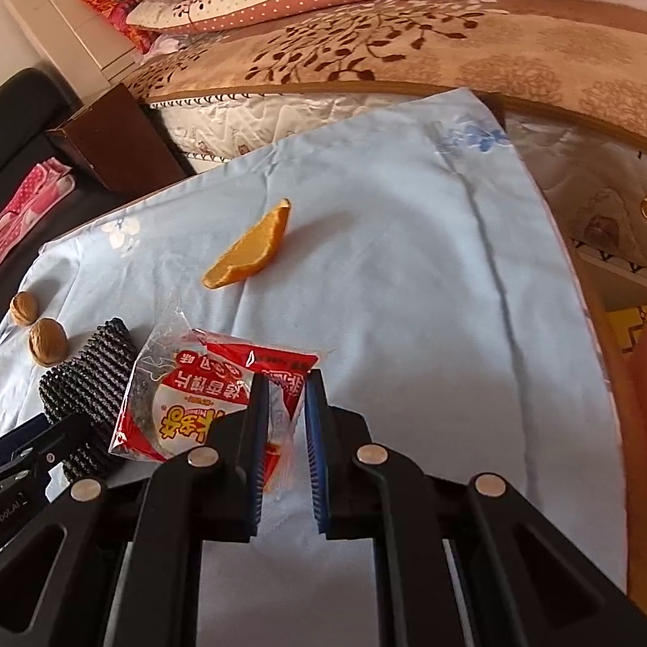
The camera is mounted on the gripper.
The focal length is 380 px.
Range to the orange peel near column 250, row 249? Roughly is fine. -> 0.23 m
